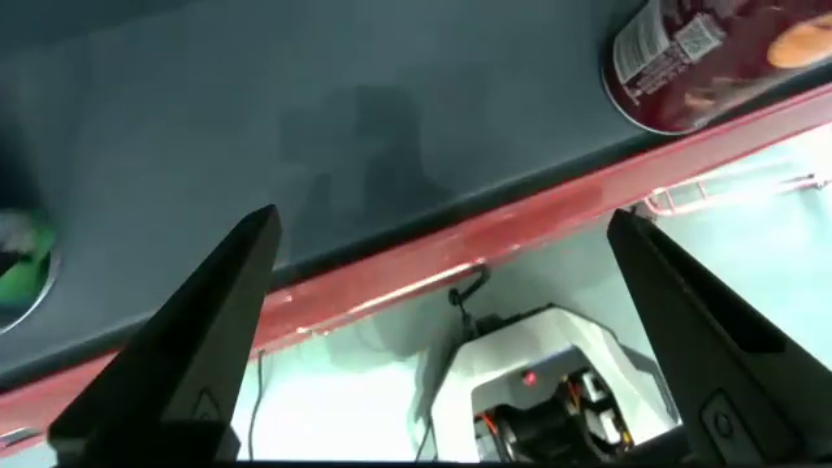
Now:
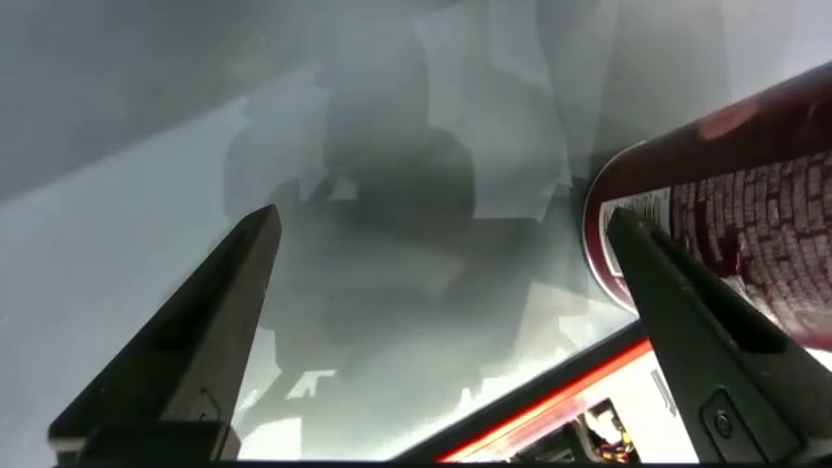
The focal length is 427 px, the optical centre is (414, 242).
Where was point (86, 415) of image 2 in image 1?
on the gripper
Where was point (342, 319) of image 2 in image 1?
[457, 98]
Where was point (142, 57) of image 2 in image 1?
out of view
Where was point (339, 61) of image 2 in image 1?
out of view
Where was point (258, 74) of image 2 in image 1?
out of view
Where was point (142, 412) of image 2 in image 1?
on the gripper
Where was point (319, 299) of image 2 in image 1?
[442, 83]
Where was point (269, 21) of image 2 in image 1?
out of view
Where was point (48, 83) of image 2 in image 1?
out of view
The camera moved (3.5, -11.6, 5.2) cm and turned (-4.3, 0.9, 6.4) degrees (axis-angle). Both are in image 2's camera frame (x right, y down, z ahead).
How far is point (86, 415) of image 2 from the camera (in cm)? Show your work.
In image 1: it moves with the camera, so can't triangulate
Depth by eye ≈ 6.6 cm
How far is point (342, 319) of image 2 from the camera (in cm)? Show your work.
In image 1: (457, 98)
Lens distortion: small
Corrected for the turn = (457, 98) rotated by (4.3, -0.9, -6.4) degrees = (433, 58)
Shift in y = 58 - 319 = -261 px
Pixels from centre = 58 - 242 = -184 px
Depth = (focal length · move down - pixels from centre · move ahead) / shift = (427 · (-11.6) - (-184) · 5.2) / (-261) = (-4953.2 - (-956.8)) / (-261) = -3996.4 / (-261) = 15.3 cm
